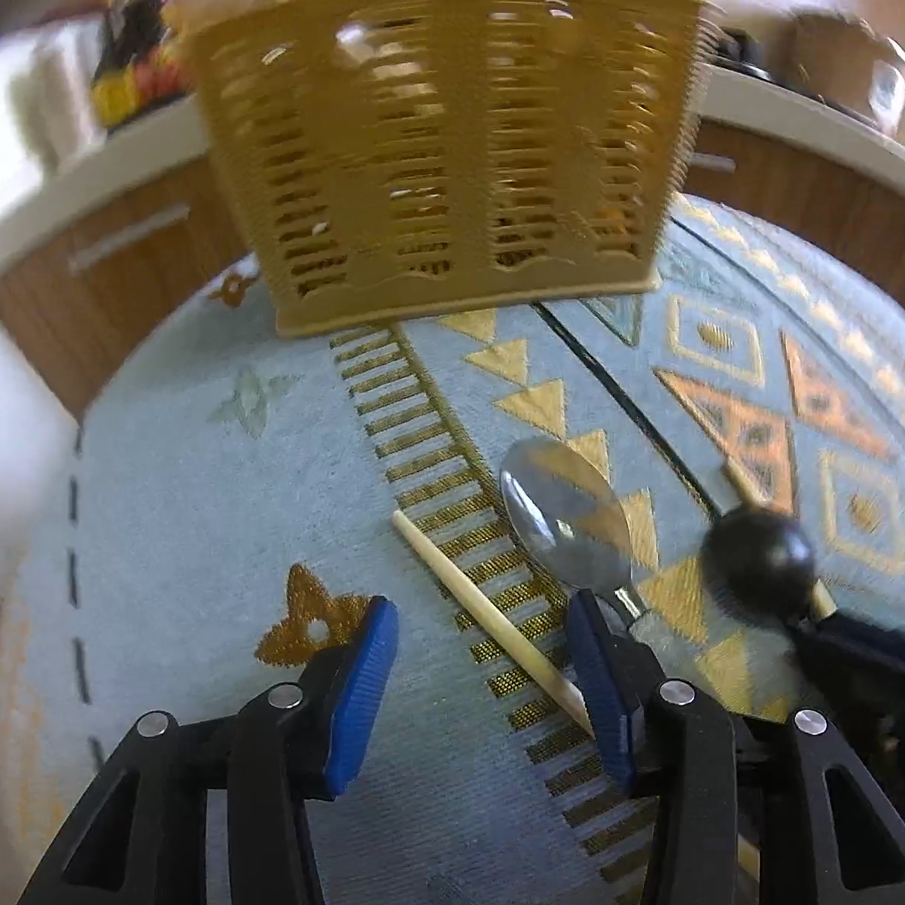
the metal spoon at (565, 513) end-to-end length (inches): 2.1
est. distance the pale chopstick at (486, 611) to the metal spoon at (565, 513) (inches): 1.4
